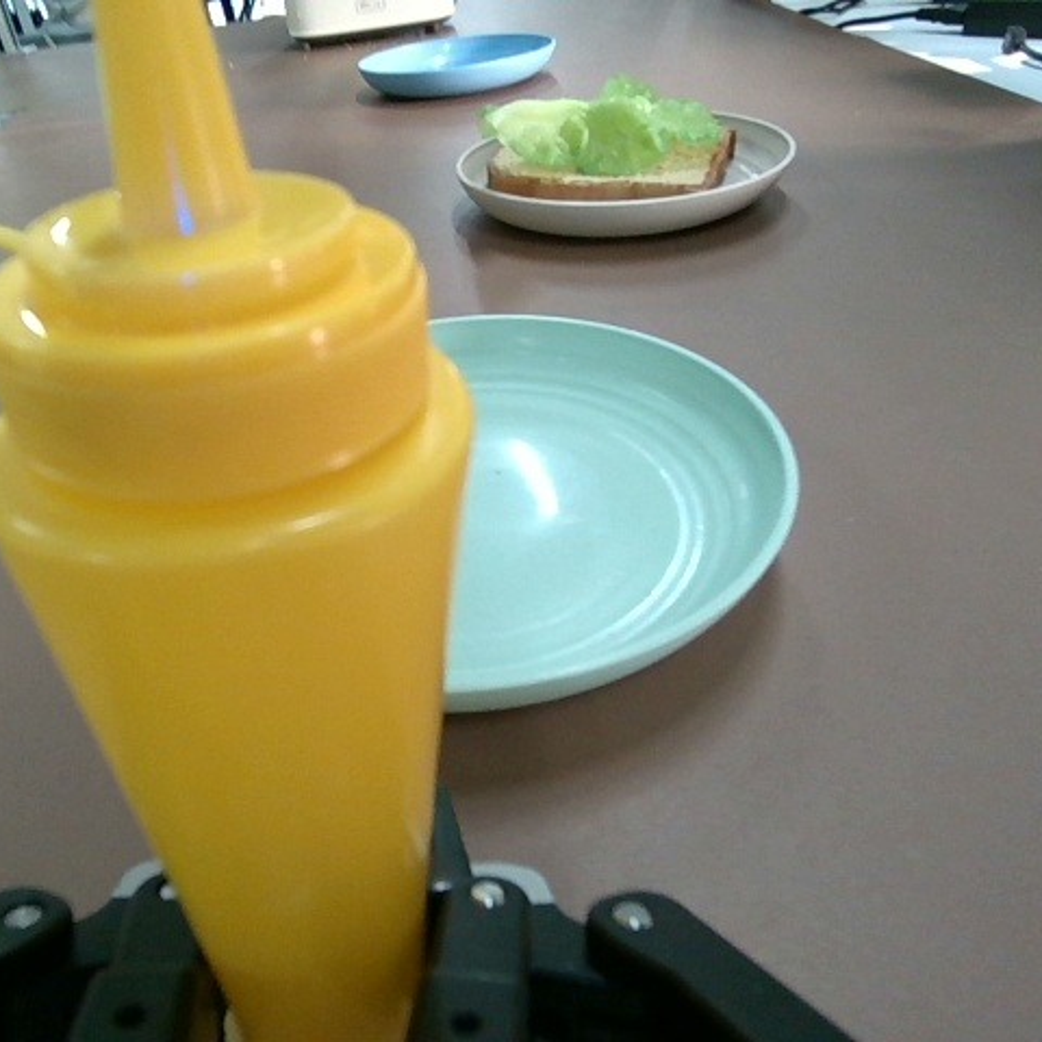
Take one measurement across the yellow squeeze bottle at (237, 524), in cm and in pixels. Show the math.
True size ≈ 3.8 cm
Endpoints: (26, 601), (469, 440)
Size in pixels = √((469 − 26)² + (601 − 440)²) = 471 px
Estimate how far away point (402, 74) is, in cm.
79.1
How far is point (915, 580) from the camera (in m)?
0.237
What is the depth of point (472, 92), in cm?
79.8
